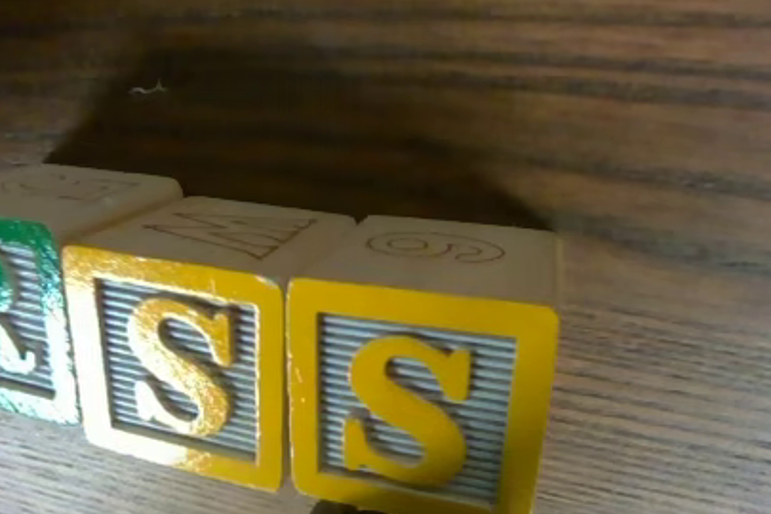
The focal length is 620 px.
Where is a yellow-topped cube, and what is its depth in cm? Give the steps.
Pixel: (425, 305)
Endpoints: (289, 360), (551, 386)
Span in pixels = √((551 - 289)² + (386 - 360)²) = 263 px
Actual span ≈ 2.9 cm
Depth = focal length × actual span / span in pixels = 620 × 2.9 / 263 = 6.8 cm
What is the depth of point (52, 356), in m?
0.08
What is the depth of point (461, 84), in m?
0.09
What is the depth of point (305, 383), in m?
0.07
